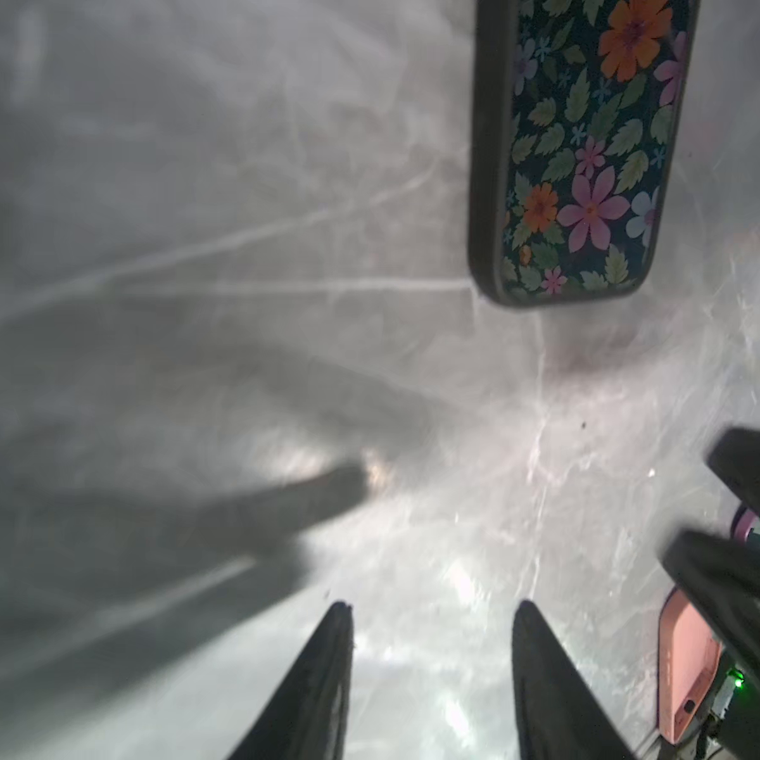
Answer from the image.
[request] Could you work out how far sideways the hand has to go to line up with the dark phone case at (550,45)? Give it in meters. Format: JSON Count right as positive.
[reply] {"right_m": 0.028}
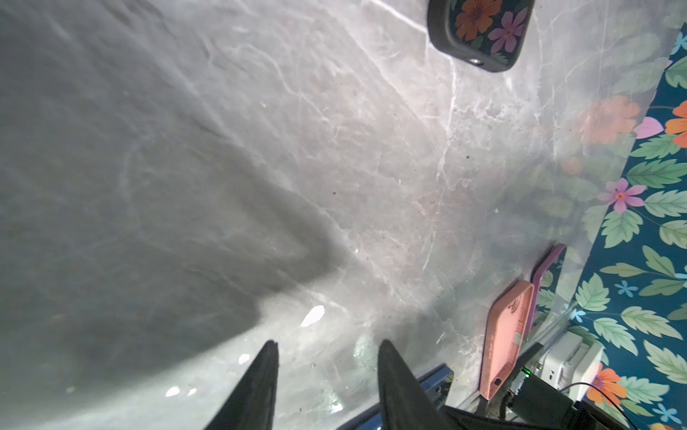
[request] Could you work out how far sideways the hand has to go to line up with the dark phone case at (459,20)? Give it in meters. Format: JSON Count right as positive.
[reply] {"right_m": 0.062}
